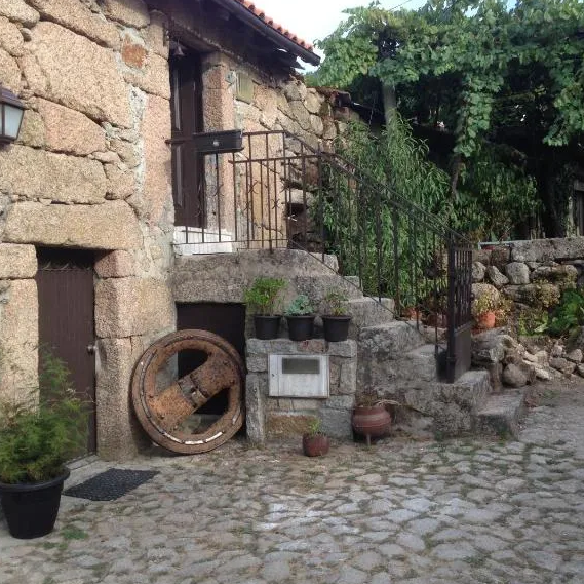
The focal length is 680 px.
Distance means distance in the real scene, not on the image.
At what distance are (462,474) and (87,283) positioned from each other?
2775 mm

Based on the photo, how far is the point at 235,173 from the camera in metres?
5.85

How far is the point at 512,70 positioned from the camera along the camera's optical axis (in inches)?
324

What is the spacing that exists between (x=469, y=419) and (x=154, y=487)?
2.24m

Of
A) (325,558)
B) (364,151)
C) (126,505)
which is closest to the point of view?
(325,558)

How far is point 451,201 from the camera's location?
8355 millimetres

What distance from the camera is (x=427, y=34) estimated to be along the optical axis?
8155mm

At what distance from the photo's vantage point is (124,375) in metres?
4.78

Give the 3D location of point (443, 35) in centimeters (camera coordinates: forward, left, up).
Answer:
(813, -183, 309)

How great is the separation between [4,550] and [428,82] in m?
7.28

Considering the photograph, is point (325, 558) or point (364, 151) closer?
point (325, 558)

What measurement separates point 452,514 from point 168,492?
5.42ft

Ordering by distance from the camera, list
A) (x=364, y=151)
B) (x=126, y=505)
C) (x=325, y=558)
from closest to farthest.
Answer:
(x=325, y=558) < (x=126, y=505) < (x=364, y=151)

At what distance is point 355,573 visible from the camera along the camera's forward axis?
2.87 m

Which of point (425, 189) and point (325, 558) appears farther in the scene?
point (425, 189)

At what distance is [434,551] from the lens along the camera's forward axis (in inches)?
121

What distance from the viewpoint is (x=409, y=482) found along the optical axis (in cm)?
402

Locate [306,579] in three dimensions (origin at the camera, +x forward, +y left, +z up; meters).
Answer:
(2.84, -0.06, -1.20)

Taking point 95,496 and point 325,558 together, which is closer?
point 325,558

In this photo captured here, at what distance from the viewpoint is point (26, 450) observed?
135 inches

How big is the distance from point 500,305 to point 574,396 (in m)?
1.56

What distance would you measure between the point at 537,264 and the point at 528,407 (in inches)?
94.5

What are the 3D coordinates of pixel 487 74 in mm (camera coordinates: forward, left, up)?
(8102, -2341, 2613)
